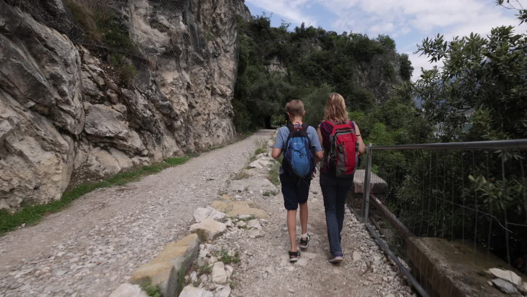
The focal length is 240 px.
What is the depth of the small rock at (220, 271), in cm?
261.9
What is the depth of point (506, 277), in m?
1.659
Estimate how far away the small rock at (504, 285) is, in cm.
162.7
